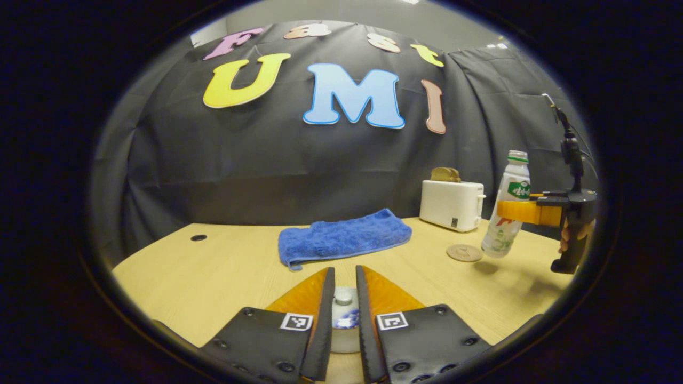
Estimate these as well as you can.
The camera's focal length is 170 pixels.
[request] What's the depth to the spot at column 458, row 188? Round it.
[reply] roughly 42 cm
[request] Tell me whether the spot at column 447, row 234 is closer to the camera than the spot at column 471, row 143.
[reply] yes
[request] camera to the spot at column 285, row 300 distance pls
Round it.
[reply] roughly 8 cm
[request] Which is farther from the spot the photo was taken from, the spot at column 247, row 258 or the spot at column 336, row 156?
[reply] the spot at column 336, row 156
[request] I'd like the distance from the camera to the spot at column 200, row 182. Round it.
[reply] roughly 45 cm
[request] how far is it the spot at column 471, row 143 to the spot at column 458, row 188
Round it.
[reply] roughly 50 cm
